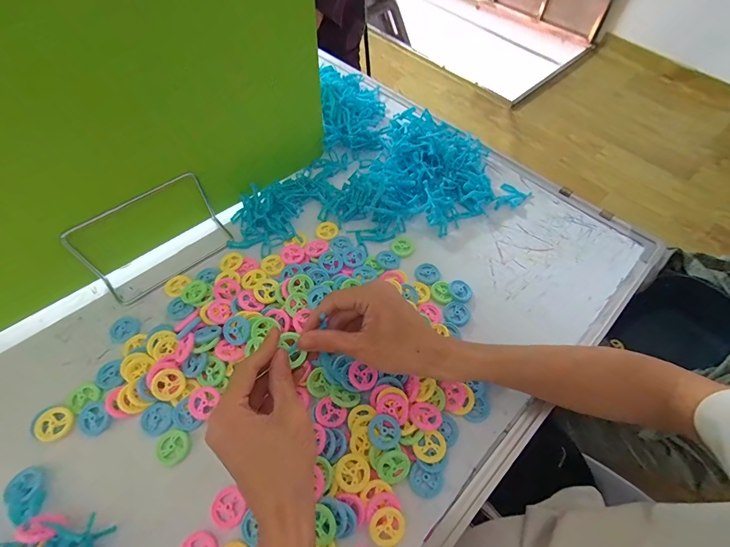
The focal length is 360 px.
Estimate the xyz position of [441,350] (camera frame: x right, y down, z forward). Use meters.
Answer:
(0.064, 0.064, 0.301)

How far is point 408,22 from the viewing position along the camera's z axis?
2387mm

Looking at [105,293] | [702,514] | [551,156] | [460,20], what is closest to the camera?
[702,514]

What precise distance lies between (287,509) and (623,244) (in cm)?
50.4

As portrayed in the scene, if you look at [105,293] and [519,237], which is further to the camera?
[519,237]

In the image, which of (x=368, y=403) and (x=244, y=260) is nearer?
(x=368, y=403)

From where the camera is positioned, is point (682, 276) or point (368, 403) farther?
point (682, 276)

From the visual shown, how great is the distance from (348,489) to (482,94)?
1.543 meters

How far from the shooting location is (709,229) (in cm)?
111.6

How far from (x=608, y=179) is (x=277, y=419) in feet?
4.466

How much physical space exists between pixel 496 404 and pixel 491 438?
0.033m

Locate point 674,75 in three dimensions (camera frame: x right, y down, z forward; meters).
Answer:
(1.221, -0.783, 1.420)

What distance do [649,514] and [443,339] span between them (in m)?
0.223

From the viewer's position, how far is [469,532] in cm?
35.1

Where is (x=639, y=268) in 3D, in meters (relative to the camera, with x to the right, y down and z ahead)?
(0.345, -0.006, 0.453)

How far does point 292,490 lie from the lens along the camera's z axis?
0.232 m

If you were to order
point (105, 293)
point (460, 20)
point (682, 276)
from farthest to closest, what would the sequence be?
point (460, 20) → point (682, 276) → point (105, 293)

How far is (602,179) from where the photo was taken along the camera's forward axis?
1217mm

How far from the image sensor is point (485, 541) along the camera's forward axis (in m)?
0.345

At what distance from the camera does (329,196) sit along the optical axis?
19.76 inches

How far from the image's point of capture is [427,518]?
1.010 feet

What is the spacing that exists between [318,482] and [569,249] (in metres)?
0.408

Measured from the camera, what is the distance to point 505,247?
47.3cm
